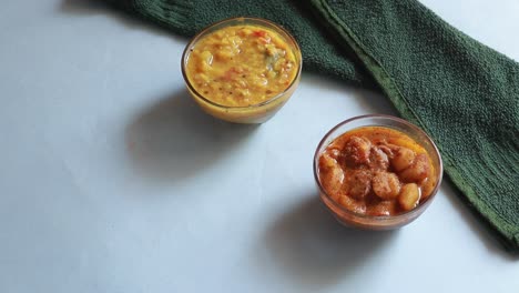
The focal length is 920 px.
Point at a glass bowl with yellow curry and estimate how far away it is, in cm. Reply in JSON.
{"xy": [242, 69], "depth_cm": 80.2}
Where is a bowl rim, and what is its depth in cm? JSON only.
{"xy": [379, 216], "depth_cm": 68.8}
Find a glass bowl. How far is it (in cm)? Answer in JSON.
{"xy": [378, 219], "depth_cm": 68.9}
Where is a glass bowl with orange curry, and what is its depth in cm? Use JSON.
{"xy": [377, 171], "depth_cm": 71.5}
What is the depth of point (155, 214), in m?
0.758
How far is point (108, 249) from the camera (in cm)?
74.2
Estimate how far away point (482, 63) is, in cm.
81.7
